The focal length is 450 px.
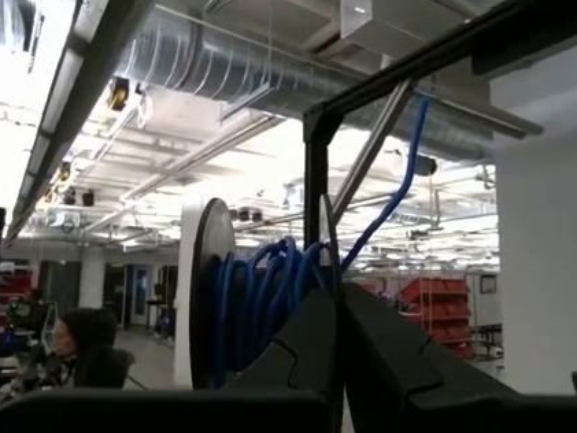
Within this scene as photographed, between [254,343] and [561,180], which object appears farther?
[561,180]

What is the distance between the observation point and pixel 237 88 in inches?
108.81

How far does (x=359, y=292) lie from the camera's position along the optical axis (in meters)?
0.096

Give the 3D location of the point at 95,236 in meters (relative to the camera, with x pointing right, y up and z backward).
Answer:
(-2.255, -0.234, -5.163)

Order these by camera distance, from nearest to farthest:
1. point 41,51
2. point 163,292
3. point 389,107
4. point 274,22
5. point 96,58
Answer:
point 389,107 < point 96,58 < point 41,51 < point 274,22 < point 163,292

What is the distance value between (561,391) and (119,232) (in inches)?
179.87

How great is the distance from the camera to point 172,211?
5.277m

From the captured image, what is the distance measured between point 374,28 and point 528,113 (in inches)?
81.59

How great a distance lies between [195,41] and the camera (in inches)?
97.46

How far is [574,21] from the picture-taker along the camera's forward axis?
0.446 metres

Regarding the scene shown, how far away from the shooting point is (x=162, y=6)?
7.774 feet

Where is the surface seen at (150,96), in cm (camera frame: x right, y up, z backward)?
(-107.9, 93.3, -346.7)

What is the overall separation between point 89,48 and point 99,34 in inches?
4.15

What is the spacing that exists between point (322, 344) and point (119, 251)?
542.8cm

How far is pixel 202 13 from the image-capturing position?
2531 millimetres

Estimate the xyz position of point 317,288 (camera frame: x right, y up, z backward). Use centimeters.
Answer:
(0.6, -1.6, -10.0)

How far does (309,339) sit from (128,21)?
1.605 meters

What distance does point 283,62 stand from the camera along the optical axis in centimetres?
281.6

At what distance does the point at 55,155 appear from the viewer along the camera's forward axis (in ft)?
9.439

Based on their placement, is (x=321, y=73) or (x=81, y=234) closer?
(x=321, y=73)

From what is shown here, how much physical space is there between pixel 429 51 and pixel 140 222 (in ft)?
16.625

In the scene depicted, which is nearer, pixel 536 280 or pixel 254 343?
pixel 254 343

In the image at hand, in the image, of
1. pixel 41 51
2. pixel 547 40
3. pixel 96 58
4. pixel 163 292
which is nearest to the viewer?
pixel 547 40
